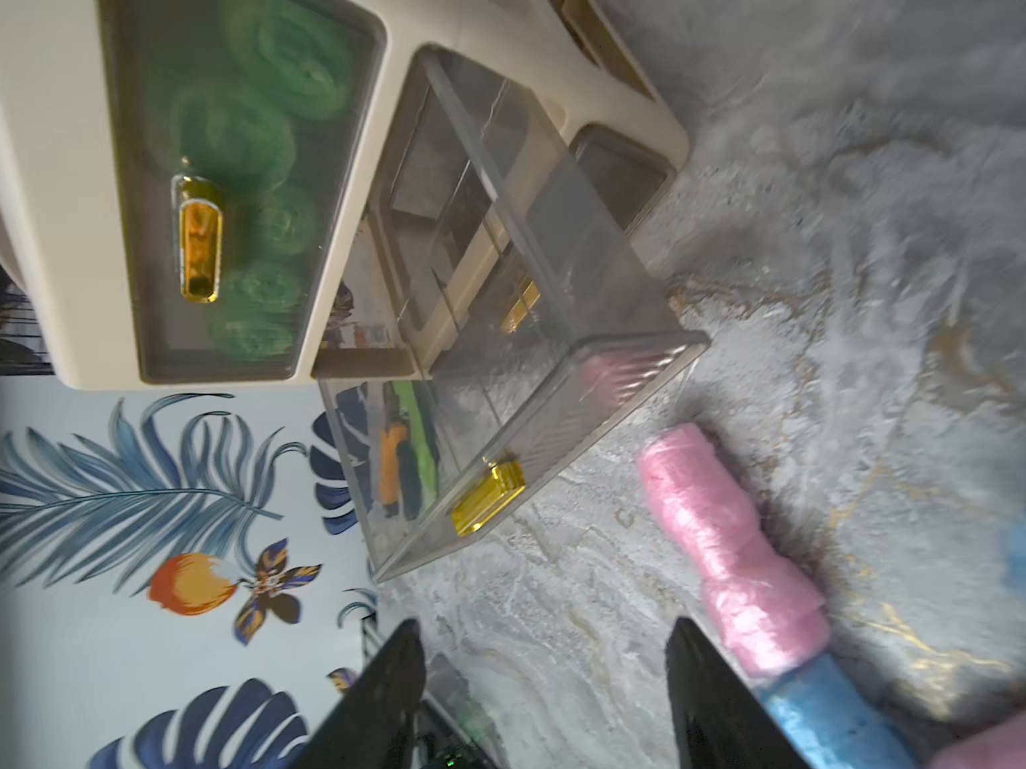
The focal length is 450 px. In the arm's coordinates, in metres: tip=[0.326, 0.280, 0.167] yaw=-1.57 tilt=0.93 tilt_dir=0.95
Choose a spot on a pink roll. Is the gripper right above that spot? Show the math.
Pink roll: pixel (725, 540)
Going straight down, the gripper lands at: (808, 518)
Error right in the picture ≈ -0.025 m
Error up in the picture ≈ -0.009 m
Picture right, in the arm's axes = (cos(yaw), sin(yaw)) = (cos(-1.57), sin(-1.57)) = (0.001, -1.000)
Picture up, in the arm's axes = (-sin(yaw), cos(yaw)) = (1.000, 0.001)
Move = error right × picture right + error up × picture up = -0.025 × (0.001, -1.000) + (-0.009) × (1.000, 0.001) = (-0.009, 0.025) m
Goal = tip + move = (0.326, 0.280) + (-0.009, 0.025) = (0.317, 0.305) m
Distance to move = √((-0.009)² + 0.025²) = 0.027 m
Lined up (within 0.02 m)? 0.027 ≥ 0.02, so no
